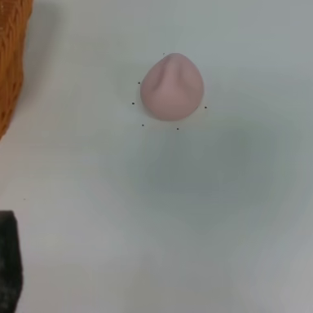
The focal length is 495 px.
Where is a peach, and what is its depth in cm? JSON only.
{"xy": [171, 87], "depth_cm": 48.2}
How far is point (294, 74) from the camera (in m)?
0.529
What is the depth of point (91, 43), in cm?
56.9
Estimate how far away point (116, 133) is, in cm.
48.3
